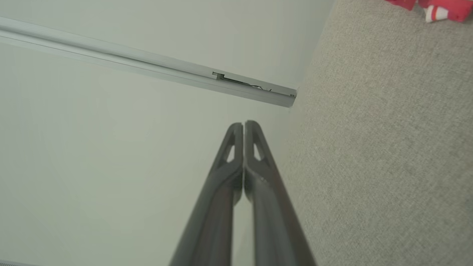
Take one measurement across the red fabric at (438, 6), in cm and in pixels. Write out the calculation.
Actual span ≈ 3.5 cm
Endpoints: (418, 3), (470, 11)
Span in pixels = sqrt((470 - 418)^2 + (11 - 3)^2) = 53 px
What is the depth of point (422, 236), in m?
0.137
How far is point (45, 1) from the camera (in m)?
0.610
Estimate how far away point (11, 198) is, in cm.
85.5
